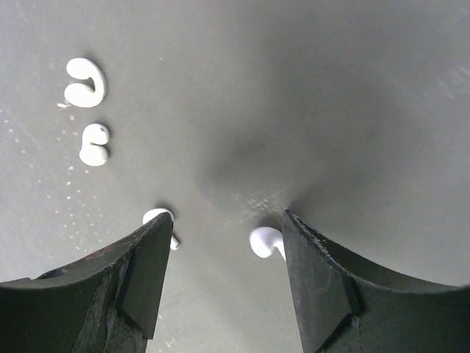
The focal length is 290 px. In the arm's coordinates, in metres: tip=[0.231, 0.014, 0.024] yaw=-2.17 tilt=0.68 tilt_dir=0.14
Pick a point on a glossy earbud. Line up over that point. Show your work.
Glossy earbud: at (93, 154)
Spot straight below the gripper: (240, 206)
Offset right in the image ≈ -0.103 m
Offset up in the image ≈ 0.017 m
Image right, in the arm's axes = (cos(yaw), sin(yaw)) = (cos(-2.17), sin(-2.17)) = (-0.564, -0.826)
Image up, in the arm's axes = (-sin(yaw), cos(yaw)) = (0.826, -0.564)
Move = offset right * image right + offset up * image up = -0.103 * (-0.564, -0.826) + 0.017 * (0.826, -0.564) = (0.072, 0.075) m
New position = tip + move = (0.231, 0.014) + (0.072, 0.075) = (0.303, 0.089) m
Length of the move = sqrt(0.072^2 + 0.075^2) = 0.104 m
Lined up to begin with (within 0.02 m)? 0.104 >= 0.02, so no
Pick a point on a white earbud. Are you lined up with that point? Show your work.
White earbud: at (78, 95)
Spot straight below the gripper: (240, 206)
Offset right in the image ≈ -0.104 m
Offset up in the image ≈ 0.055 m
Image right, in the arm's axes = (cos(yaw), sin(yaw)) = (cos(-2.17), sin(-2.17)) = (-0.564, -0.826)
Image up, in the arm's axes = (-sin(yaw), cos(yaw)) = (0.826, -0.564)
Move = offset right * image right + offset up * image up = -0.104 * (-0.564, -0.826) + 0.055 * (0.826, -0.564) = (0.104, 0.055) m
New position = tip + move = (0.231, 0.014) + (0.104, 0.055) = (0.335, 0.069) m
Length of the move = sqrt(0.104^2 + 0.055^2) = 0.118 m
Lined up (within 0.02 m)? 0.118 >= 0.02, so no
